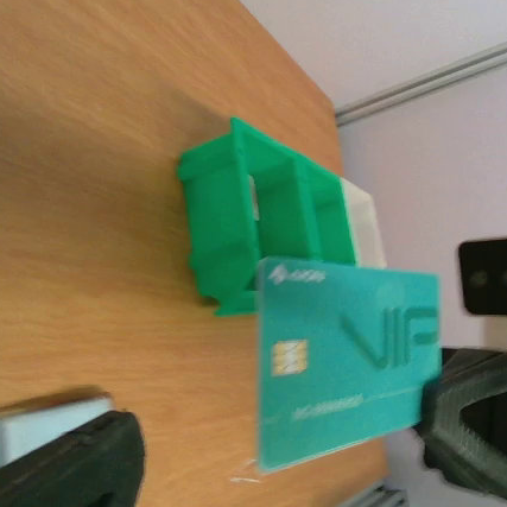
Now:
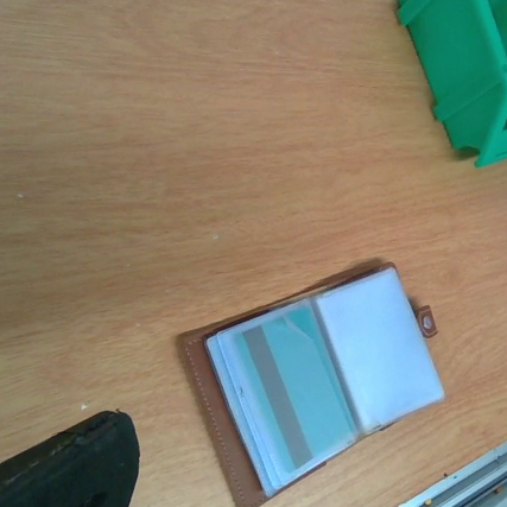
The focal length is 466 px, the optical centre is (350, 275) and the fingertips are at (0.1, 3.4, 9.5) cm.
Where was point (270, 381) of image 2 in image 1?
out of view
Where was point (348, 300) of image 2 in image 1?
[46, 428]
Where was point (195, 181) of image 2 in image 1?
out of view
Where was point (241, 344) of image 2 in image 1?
out of view
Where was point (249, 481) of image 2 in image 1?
out of view
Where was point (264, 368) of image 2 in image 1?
out of view
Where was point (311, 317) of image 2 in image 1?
out of view
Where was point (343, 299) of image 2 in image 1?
[41, 426]
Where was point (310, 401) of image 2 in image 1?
out of view
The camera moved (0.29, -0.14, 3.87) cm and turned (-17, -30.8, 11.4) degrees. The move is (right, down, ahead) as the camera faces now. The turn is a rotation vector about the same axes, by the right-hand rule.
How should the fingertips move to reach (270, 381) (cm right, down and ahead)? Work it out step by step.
Match in image 1: out of view, so can't triangulate
Depth ≈ 26.8 cm
Right of the camera = (x - centre x) * depth / focal length = (270 - 350) * 26.8 / 466 = -4.6 cm
Down from the camera = (y - centre y) * depth / focal length = (381 - 275) * 26.8 / 466 = 6.1 cm
From the fingertips = (right, down, depth) - fingertips = (-4.6, 6.1, 26.8) - (0.1, 3.4, 9.5) = (-4.7, 2.7, 17.3) cm
Between the fingers? no
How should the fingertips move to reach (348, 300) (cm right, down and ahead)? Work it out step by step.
Match in image 1: (46, 428)
Lens distortion: small
Corrected for the turn = (46, 428) rotated by (17, 30.8, -11.4) degrees = (354, 294)
Shift in x = 354 - 348 = 6 px, too small to triangulate
Depth ≈ 30.3 cm
Right of the camera = (x - centre x) * depth / focal length = (348 - 350) * 30.3 / 466 = -0.1 cm
Down from the camera = (y - centre y) * depth / focal length = (300 - 275) * 30.3 / 466 = 1.6 cm
From the fingertips = (right, down, depth) - fingertips = (-0.1, 1.6, 30.3) - (0.1, 3.4, 9.5) = (-0.2, -1.8, 20.8) cm
Between the fingers? no
